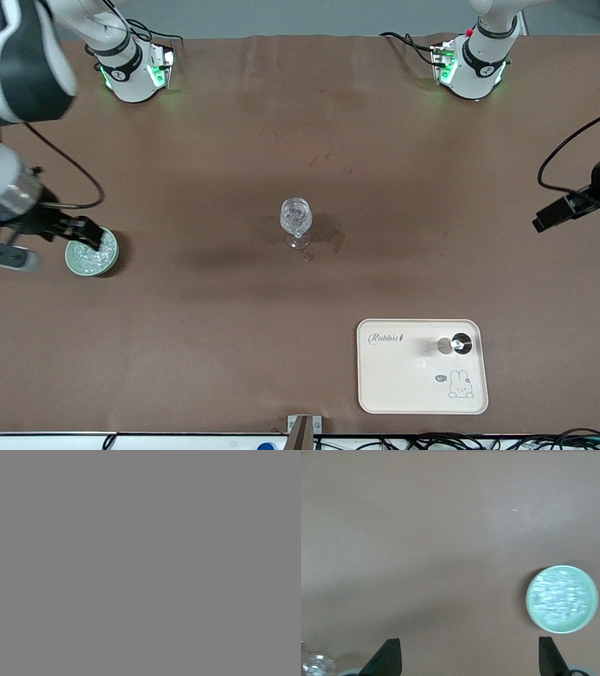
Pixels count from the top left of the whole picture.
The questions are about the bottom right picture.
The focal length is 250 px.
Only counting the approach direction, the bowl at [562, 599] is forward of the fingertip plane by 13.4 in.
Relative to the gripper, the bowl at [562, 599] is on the right.
